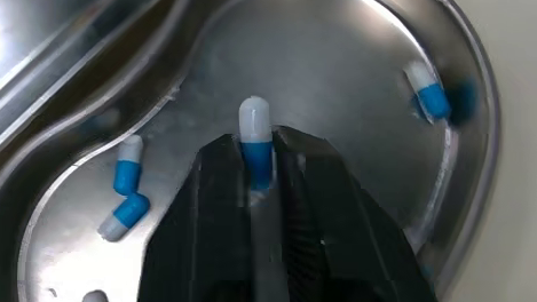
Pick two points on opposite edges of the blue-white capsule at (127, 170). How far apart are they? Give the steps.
Physical span ≈ 1.9 cm
Opposite edges: (124, 195), (133, 135)
Span in pixels = sqrt((133 - 124)^2 + (195 - 135)^2) = 61 px
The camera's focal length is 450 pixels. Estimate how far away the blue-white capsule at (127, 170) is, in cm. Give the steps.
Depth = focal length * physical span / span in pixels = 450 * 1.9 / 61 = 14.0 cm
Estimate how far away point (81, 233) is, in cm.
14.1
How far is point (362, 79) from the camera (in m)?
0.15
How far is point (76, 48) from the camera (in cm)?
13.9
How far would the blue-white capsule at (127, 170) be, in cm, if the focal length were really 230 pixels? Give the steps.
Depth = focal length * physical span / span in pixels = 230 * 1.9 / 61 = 7.2 cm
